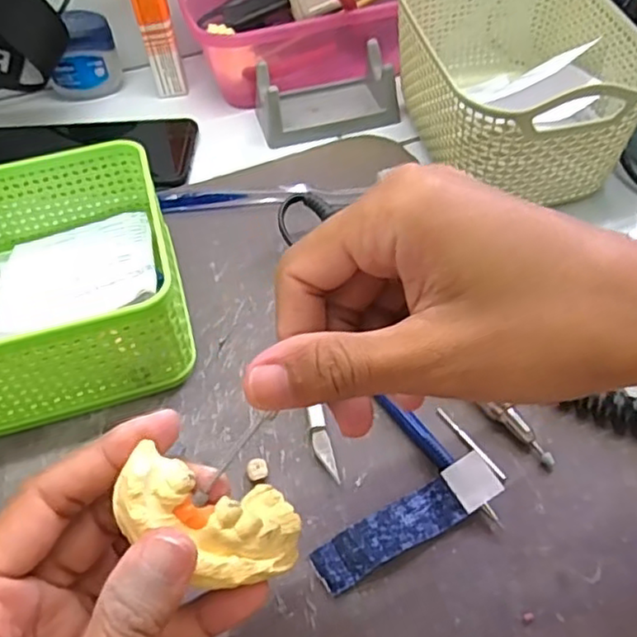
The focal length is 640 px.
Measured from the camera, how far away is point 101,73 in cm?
48.8

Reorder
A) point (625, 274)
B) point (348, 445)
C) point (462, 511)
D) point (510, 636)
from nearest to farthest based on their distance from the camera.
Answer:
point (625, 274)
point (510, 636)
point (462, 511)
point (348, 445)

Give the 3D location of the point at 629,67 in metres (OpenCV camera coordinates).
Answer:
(0.180, -0.145, 0.373)

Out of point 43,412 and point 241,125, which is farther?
point 241,125

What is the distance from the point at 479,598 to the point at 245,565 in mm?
108

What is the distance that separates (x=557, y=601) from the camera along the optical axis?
25.0cm

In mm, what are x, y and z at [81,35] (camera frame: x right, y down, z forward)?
(-171, -204, 464)

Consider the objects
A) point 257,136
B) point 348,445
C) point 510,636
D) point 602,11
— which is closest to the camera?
point 510,636

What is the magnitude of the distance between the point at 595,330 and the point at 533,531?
0.130 m

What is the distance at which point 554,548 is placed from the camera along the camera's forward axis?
26.3cm

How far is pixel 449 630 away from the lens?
0.245 meters

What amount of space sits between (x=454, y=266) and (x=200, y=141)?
1.071 feet

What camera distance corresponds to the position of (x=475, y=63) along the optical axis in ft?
1.568

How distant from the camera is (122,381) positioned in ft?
1.005

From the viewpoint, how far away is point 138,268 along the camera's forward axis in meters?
0.322

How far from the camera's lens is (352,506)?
0.278m

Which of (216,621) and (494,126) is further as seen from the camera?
(494,126)

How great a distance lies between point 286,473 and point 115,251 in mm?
149

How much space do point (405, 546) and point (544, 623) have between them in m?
0.058

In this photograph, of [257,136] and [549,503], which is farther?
[257,136]

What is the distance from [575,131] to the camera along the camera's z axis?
339 mm

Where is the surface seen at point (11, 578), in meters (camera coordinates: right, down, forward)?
(-0.088, 0.074, 0.183)
